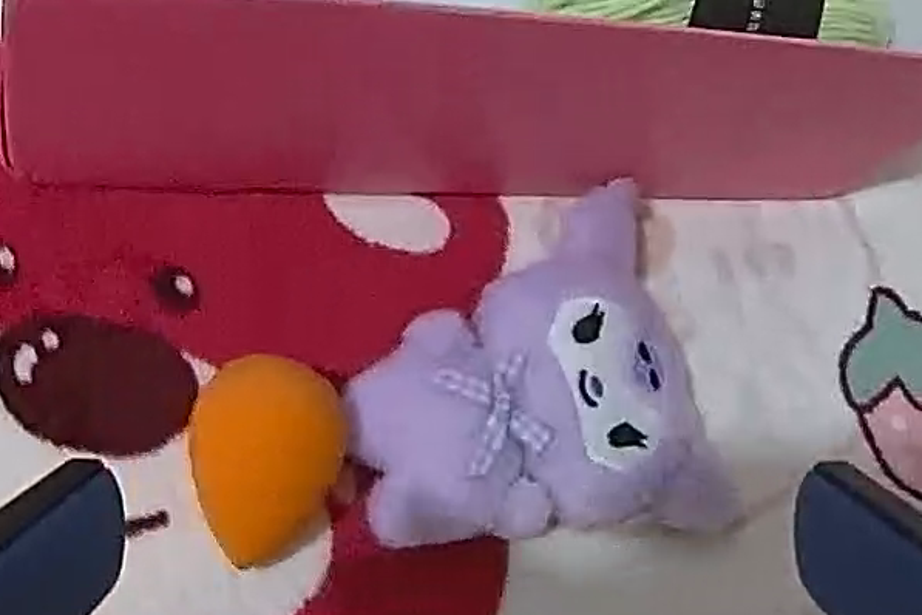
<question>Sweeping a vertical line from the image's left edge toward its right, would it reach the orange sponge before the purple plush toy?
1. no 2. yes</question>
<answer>2. yes</answer>
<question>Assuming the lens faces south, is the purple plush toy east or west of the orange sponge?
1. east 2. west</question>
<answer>2. west</answer>
